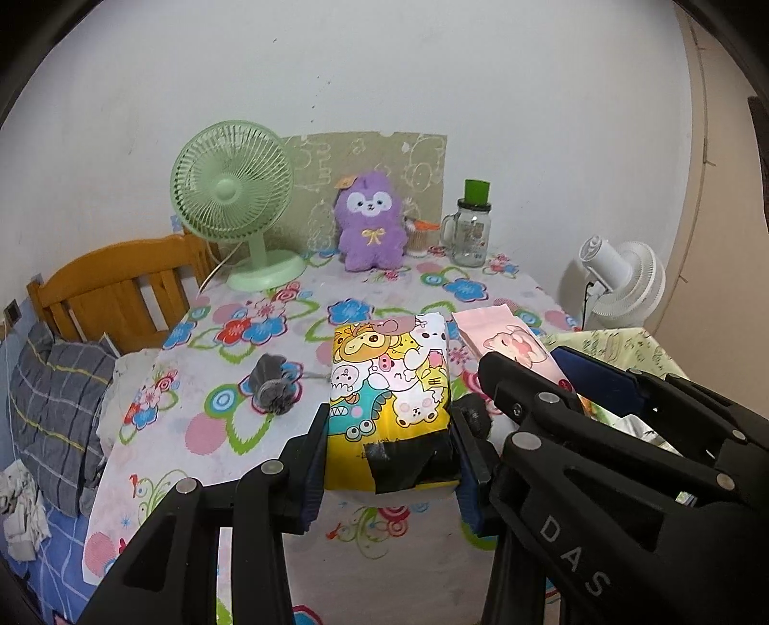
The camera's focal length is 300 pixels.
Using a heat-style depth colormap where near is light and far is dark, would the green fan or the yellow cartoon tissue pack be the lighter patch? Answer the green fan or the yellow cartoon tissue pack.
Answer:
the yellow cartoon tissue pack
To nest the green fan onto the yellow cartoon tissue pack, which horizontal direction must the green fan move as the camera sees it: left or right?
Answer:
right
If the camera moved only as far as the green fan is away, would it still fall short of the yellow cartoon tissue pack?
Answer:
no
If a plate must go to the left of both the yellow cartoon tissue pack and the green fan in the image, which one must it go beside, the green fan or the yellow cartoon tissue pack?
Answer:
the green fan
